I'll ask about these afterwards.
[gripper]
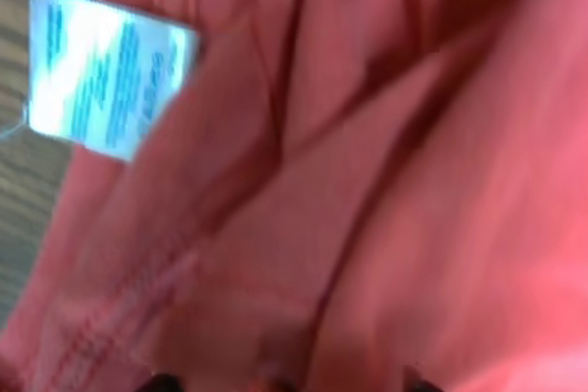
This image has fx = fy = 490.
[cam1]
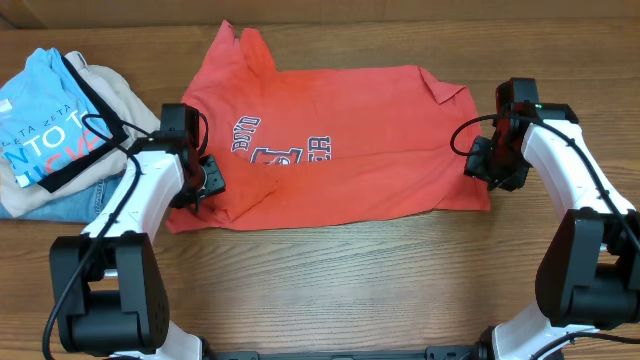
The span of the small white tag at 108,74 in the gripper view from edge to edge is 0.033 m.
